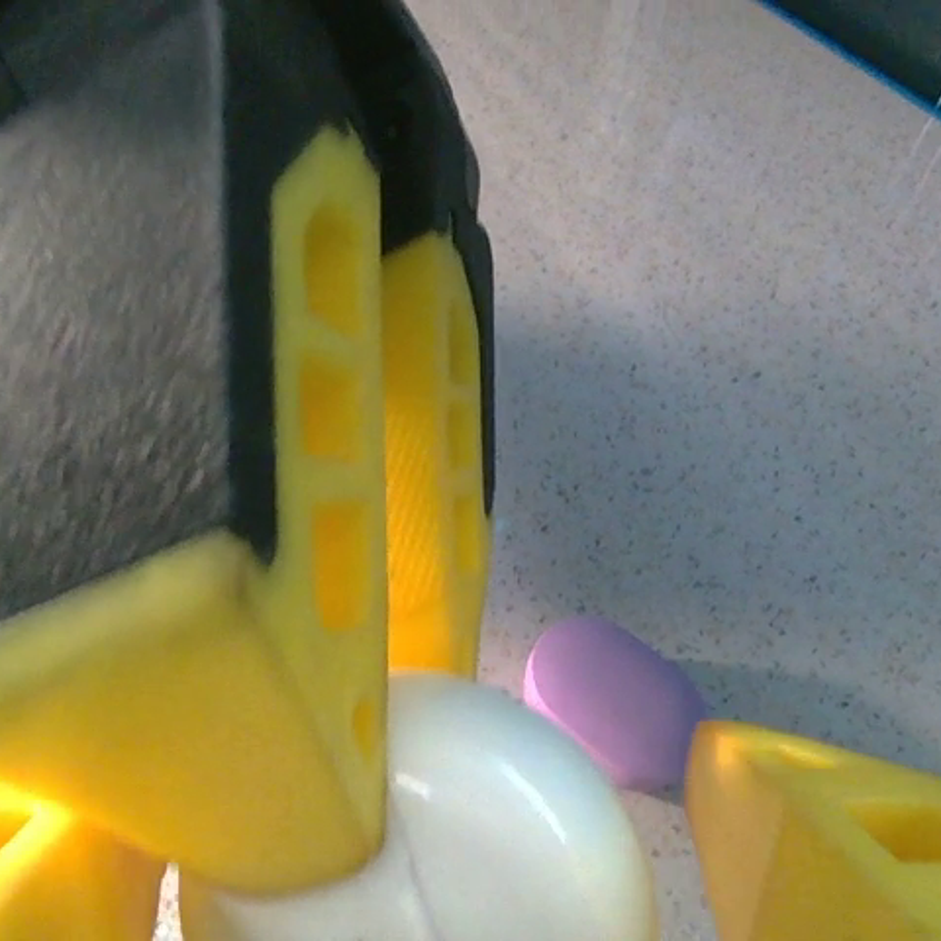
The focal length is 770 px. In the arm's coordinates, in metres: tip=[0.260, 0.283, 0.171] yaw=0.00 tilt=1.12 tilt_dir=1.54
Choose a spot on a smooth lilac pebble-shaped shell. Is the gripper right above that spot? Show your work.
Smooth lilac pebble-shaped shell: pixel (598, 681)
Where the gripper would land: (431, 763)
Error right in the image ~ 0.060 m
Error up in the image ~ 0.067 m
Image right, in the arm's axes = (cos(yaw), sin(yaw)) = (cos(0.00), sin(0.00)) = (1.000, 0.000)
Image up, in the arm's axes = (-sin(yaw), cos(yaw)) = (0.000, 1.000)
Move = error right * image right + error up * image up = 0.060 * (1.000, 0.000) + 0.067 * (0.000, 1.000) = (0.060, 0.067) m
New position = tip + move = (0.260, 0.283) + (0.060, 0.067) = (0.320, 0.350) m
Length of the move = sqrt(0.060**2 + 0.067**2) = 0.090 m
Lined up (within 0.02 m)? 0.090 >= 0.02, so no
